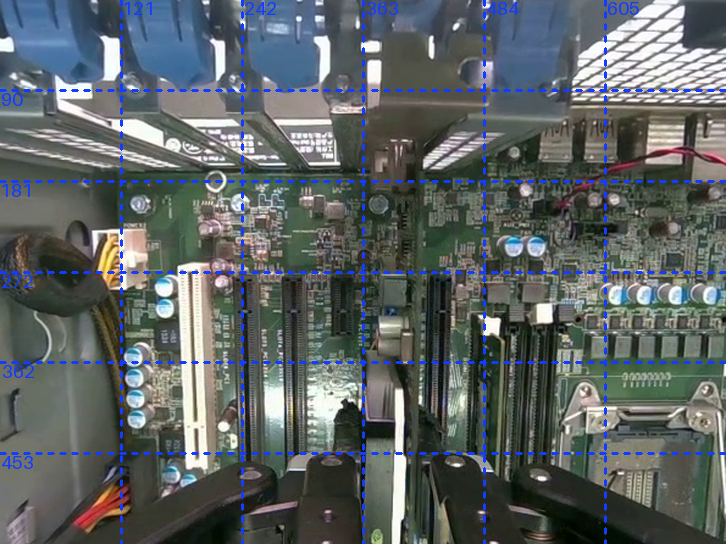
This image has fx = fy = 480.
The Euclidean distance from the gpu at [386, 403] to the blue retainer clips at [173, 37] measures 9.8 centimeters.
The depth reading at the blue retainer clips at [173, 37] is 7.9 centimeters.
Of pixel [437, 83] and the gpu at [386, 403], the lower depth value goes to pixel [437, 83].
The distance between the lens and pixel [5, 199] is 14.7 centimeters.
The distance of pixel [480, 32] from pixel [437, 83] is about 1.1 centimeters.
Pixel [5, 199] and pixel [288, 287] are 10.2 centimeters apart.
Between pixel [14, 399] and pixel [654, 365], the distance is 25.0 centimeters.
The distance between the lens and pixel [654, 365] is 21.3 centimeters.
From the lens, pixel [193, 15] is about 7.8 centimeters away.
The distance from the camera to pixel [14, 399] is 15.2 centimeters.
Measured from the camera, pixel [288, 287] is 20.4 centimeters away.
